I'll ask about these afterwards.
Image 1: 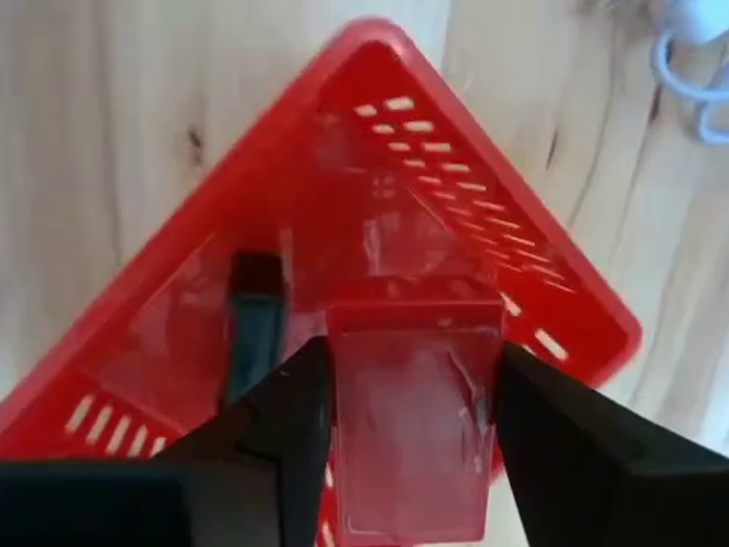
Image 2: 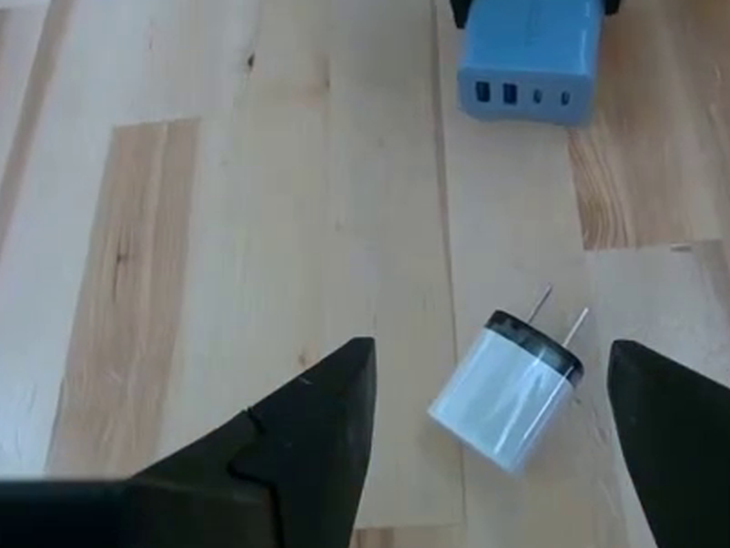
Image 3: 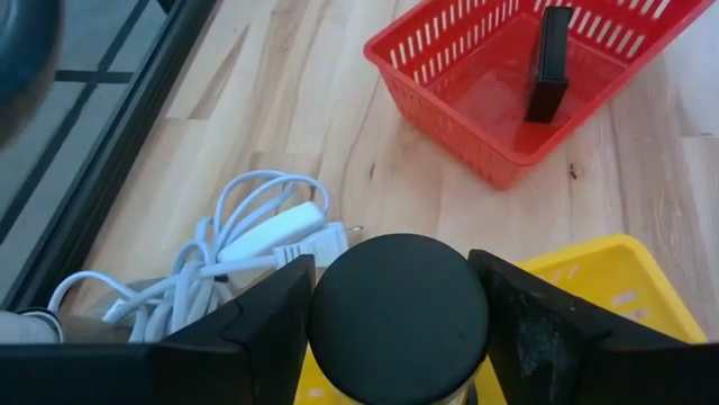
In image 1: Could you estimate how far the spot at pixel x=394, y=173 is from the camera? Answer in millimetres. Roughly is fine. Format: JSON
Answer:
{"answer_mm": 161}
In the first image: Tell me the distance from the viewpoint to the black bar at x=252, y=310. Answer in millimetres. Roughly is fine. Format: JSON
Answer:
{"answer_mm": 131}
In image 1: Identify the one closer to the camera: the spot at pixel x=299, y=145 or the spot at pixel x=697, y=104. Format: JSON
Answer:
{"answer": "spot at pixel x=299, y=145"}
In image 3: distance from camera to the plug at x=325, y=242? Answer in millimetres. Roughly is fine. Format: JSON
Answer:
{"answer_mm": 187}
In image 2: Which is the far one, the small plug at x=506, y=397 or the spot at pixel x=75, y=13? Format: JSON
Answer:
{"answer": "spot at pixel x=75, y=13"}
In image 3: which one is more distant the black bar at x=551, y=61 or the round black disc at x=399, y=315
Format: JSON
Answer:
{"answer": "black bar"}
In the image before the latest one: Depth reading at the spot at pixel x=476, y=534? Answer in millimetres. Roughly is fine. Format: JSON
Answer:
{"answer_mm": 162}
